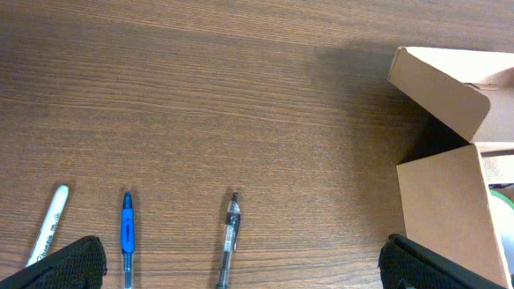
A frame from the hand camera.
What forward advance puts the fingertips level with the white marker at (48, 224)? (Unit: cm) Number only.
12.9
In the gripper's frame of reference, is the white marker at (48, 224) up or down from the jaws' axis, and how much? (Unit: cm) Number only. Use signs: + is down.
10.1
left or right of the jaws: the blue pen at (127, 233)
left
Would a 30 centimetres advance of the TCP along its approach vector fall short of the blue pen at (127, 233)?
no
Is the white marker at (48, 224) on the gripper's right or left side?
left
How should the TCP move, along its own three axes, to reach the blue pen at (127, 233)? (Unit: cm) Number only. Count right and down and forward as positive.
-11.0, 11.3, 13.1
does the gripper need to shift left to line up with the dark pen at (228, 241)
yes
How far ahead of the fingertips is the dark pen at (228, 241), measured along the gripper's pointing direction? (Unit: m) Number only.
0.140
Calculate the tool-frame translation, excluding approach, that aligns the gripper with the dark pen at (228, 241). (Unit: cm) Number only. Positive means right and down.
-1.8, 13.1
